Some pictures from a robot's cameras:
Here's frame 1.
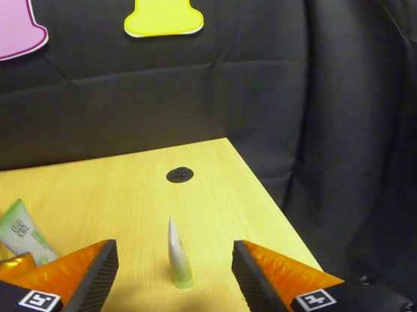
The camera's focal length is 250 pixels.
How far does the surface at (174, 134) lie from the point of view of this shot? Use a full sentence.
The camera's distance to the surface at (174, 134) comes out to 567 millimeters.
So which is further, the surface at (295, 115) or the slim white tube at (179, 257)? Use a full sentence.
Ranking the surface at (295, 115) and the slim white tube at (179, 257) by depth, the farther comes out as the surface at (295, 115).
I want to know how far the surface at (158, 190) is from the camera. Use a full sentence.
Seen from the camera, the surface at (158, 190) lies at a depth of 430 millimeters.
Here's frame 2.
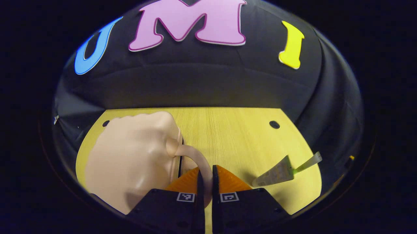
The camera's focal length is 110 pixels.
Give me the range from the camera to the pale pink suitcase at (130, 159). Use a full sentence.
The camera sees the pale pink suitcase at (130, 159) at a depth of 100 millimeters.
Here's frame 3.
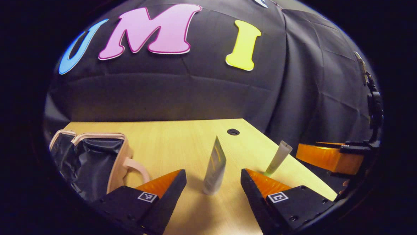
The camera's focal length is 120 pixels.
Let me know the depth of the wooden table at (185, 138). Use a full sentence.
The wooden table at (185, 138) is at a depth of 384 millimeters.
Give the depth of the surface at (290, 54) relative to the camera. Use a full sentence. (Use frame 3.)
The surface at (290, 54) lies at roughly 439 millimeters from the camera.
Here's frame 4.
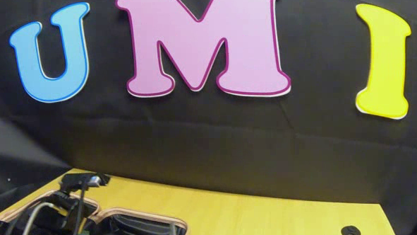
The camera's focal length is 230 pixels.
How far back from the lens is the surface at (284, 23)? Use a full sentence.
The estimated depth of the surface at (284, 23) from the camera is 411 millimeters.
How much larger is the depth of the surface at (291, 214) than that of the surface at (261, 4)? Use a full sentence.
The distance from the camera to the surface at (291, 214) minus the distance to the surface at (261, 4) comes out to 102 millimeters.
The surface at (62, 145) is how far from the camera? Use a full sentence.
From the viewpoint of this photo, the surface at (62, 145) is 637 millimeters away.
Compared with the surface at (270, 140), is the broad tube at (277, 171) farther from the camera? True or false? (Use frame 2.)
False.
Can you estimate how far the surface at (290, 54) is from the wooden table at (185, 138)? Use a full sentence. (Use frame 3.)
The distance separating the wooden table at (185, 138) and the surface at (290, 54) is roughly 765 millimeters.
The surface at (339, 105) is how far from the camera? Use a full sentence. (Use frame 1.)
The camera's distance to the surface at (339, 105) comes out to 521 millimeters.
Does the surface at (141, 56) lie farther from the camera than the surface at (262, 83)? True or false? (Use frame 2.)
False.
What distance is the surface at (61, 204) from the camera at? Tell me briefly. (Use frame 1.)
The surface at (61, 204) sits 393 millimeters from the camera.
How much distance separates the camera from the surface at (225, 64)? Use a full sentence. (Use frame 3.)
The surface at (225, 64) has a depth from the camera of 396 millimeters.
